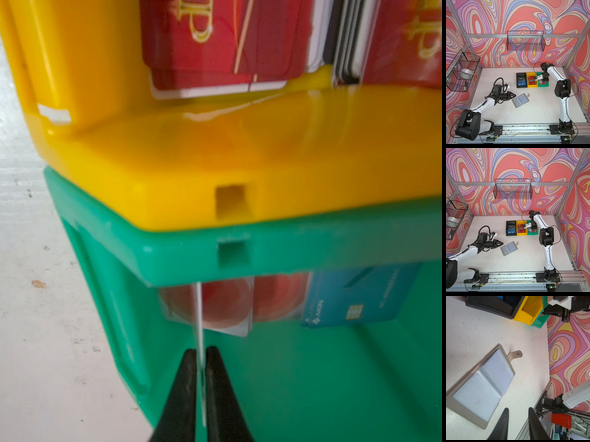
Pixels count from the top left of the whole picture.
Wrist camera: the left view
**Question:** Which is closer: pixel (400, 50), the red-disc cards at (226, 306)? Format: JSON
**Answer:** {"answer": "pixel (400, 50)"}

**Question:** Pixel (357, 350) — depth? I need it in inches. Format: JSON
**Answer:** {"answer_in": 5.7}

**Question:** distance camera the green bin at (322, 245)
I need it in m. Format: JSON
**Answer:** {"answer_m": 0.049}

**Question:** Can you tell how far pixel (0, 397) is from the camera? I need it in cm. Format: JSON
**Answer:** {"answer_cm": 18.4}

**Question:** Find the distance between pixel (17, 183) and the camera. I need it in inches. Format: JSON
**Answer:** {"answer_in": 4.4}

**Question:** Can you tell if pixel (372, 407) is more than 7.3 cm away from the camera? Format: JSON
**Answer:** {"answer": true}

